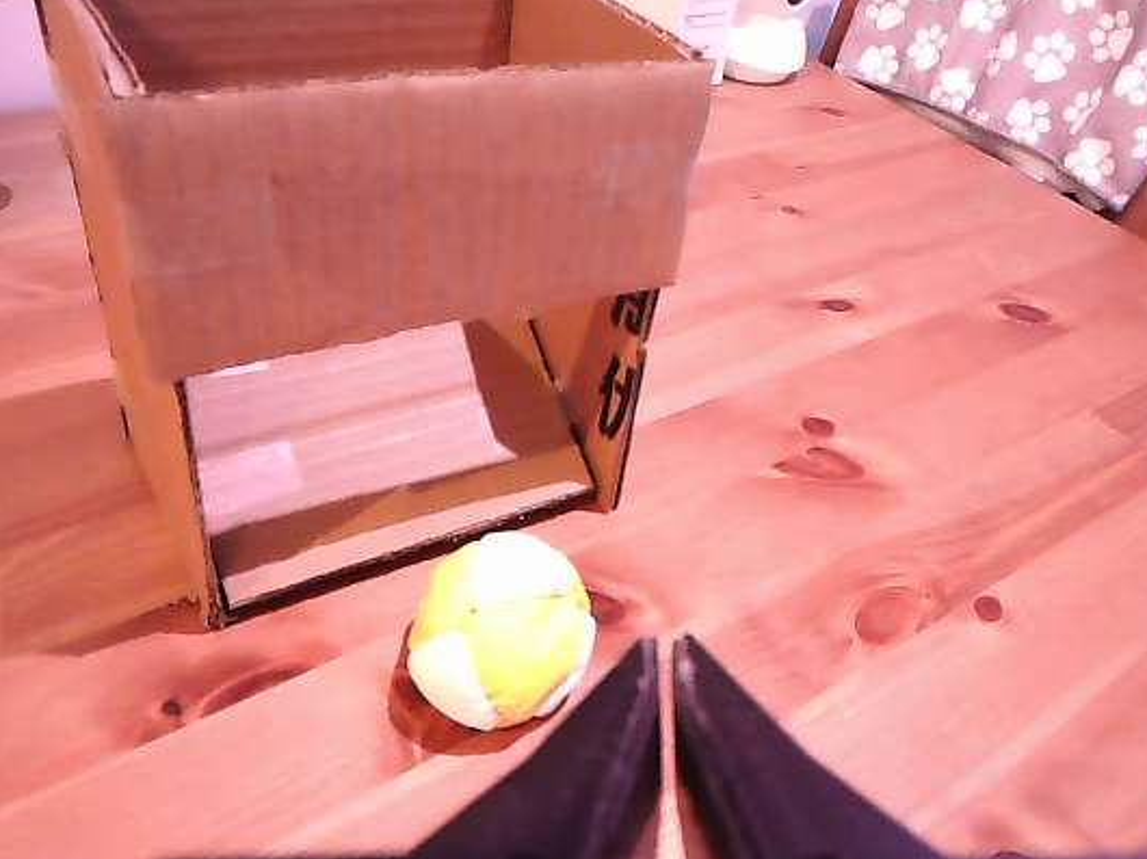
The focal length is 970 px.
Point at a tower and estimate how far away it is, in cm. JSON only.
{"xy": [392, 226], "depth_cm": 24.0}
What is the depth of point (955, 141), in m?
0.701
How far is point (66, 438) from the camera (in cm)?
36.0
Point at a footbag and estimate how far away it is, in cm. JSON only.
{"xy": [503, 626], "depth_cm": 27.2}
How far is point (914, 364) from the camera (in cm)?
48.1
